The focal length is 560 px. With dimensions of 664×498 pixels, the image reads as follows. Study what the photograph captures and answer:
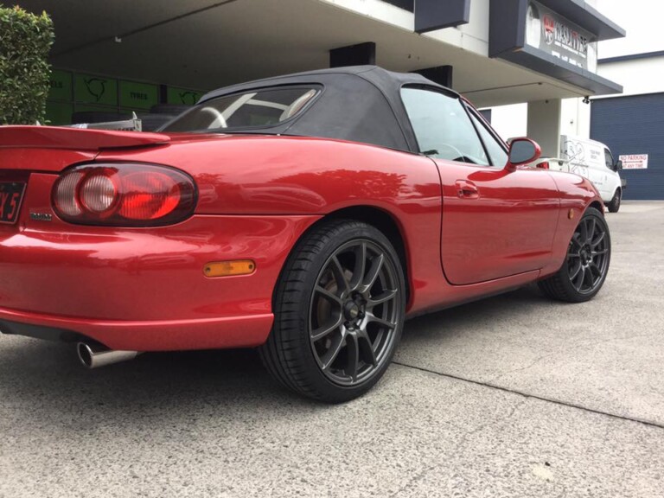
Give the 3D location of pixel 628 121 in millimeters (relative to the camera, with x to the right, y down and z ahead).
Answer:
(12983, -5575, 24609)

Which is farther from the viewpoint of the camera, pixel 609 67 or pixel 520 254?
pixel 609 67

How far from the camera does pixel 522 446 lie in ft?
6.28

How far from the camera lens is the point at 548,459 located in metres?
1.83

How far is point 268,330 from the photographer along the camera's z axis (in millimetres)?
2008

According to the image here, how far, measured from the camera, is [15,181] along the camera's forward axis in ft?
6.50

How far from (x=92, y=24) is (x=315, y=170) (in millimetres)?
8874

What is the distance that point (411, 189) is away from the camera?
8.21 feet

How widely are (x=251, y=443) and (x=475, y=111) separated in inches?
93.8

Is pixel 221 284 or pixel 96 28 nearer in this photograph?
pixel 221 284

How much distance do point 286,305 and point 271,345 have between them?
16cm

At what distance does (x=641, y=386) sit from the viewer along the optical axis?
8.09ft

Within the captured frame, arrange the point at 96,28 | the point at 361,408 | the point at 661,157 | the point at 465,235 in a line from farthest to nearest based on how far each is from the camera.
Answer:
the point at 661,157 > the point at 96,28 > the point at 465,235 > the point at 361,408

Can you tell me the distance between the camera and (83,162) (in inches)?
72.6

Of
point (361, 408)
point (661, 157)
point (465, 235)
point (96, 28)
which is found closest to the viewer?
point (361, 408)

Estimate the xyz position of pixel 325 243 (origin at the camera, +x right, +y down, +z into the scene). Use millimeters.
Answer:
(-25, -21, 2129)

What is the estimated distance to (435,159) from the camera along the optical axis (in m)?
2.76

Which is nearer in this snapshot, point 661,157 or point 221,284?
point 221,284

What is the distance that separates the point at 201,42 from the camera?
1043cm

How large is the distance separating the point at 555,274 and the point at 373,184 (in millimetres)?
2214

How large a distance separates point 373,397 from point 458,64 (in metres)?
12.0

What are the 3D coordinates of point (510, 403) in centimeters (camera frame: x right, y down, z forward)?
(72, 62, 228)

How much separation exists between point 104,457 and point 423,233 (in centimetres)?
157
